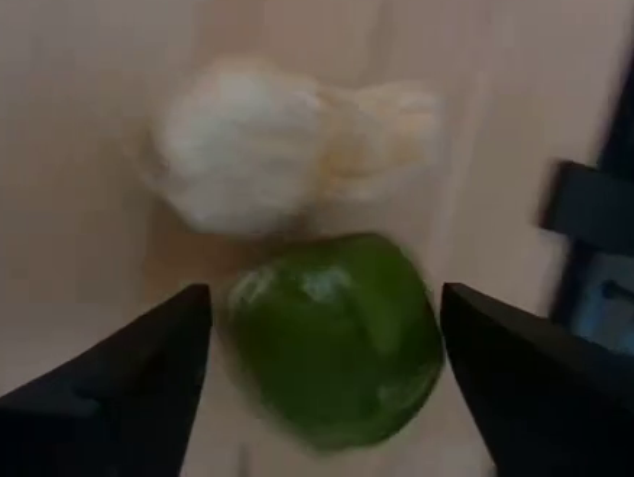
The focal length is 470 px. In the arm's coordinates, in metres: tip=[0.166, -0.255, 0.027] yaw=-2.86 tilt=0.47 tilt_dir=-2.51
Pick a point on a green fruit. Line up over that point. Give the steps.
Green fruit: at (335, 332)
Spot straight below the gripper: (330, 302)
Error right in the image ≈ -0.008 m
Error up in the image ≈ 0.000 m
Image right, in the arm's axes = (cos(yaw), sin(yaw)) = (cos(-2.86), sin(-2.86)) = (-0.961, -0.278)
Image up, in the arm's axes = (-sin(yaw), cos(yaw)) = (0.278, -0.961)
Move = error right × image right + error up × image up = -0.008 × (-0.961, -0.278) + 0.000 × (0.278, -0.961) = (0.008, 0.002) m
New position = tip + move = (0.166, -0.255) + (0.008, 0.002) = (0.174, -0.253) m
Length of the move = √(0.008² + 0.002²) = 0.008 m
Lined up to begin with (within 0.02 m)? 0.008 < 0.02, so yes
